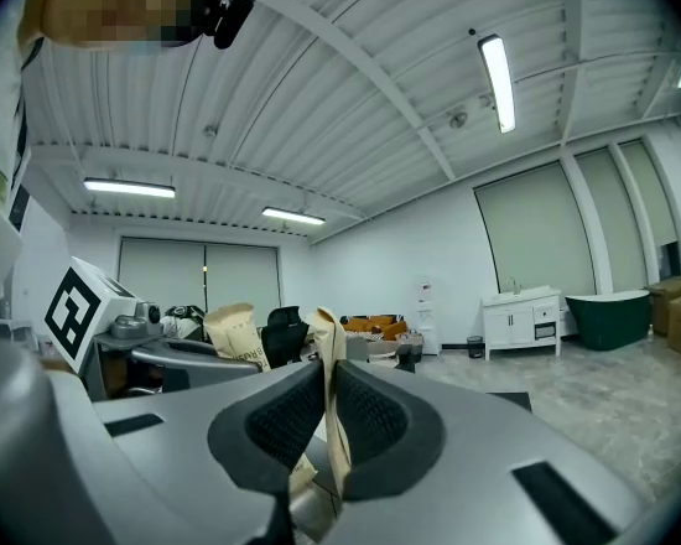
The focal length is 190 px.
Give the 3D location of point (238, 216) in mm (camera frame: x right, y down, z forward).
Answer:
(-2203, -1221, 3648)

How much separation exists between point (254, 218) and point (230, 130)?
2438 millimetres

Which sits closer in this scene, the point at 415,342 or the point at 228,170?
the point at 228,170

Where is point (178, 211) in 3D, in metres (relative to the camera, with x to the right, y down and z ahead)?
(-3.176, -1.208, 2.882)

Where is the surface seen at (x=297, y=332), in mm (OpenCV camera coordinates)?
(-414, 590, 1767)

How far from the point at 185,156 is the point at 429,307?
4360mm

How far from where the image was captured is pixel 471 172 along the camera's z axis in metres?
2.669

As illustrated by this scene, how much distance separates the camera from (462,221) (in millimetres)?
3073

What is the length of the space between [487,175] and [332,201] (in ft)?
9.780

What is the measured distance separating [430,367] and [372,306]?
6.621ft

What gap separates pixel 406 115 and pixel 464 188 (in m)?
2.160

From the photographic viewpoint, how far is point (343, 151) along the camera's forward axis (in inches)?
92.90

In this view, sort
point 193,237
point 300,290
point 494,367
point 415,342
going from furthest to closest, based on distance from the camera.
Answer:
point 300,290, point 193,237, point 415,342, point 494,367

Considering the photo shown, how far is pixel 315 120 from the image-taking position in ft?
5.822

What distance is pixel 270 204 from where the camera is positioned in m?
3.471

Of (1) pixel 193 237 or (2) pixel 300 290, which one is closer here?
(1) pixel 193 237

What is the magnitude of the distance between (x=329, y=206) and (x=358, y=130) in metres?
1.668

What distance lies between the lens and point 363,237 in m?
4.580

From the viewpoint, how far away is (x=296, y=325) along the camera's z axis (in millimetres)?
1727

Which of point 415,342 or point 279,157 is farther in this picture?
point 415,342

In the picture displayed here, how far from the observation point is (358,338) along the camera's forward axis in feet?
5.610

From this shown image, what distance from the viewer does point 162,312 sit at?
2.942 meters

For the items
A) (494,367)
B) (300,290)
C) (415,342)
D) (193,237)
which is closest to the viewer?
(494,367)
